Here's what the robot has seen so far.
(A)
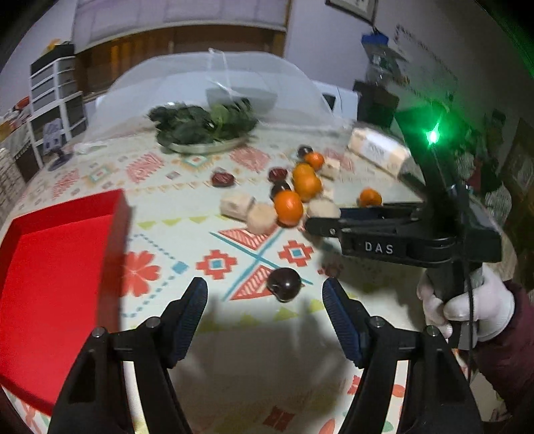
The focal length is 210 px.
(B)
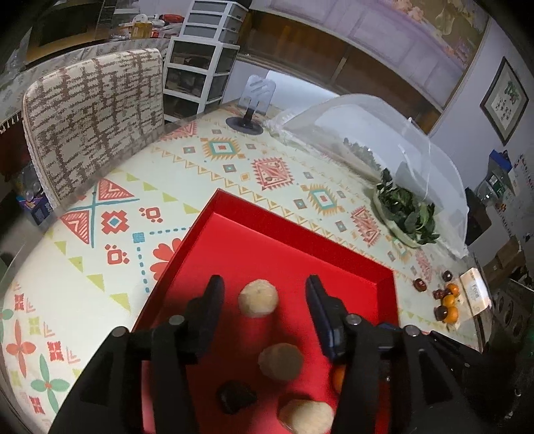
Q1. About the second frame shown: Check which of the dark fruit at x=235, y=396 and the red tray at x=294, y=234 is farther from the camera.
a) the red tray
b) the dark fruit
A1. a

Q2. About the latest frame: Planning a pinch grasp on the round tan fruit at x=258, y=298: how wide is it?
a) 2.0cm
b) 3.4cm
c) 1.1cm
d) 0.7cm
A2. b

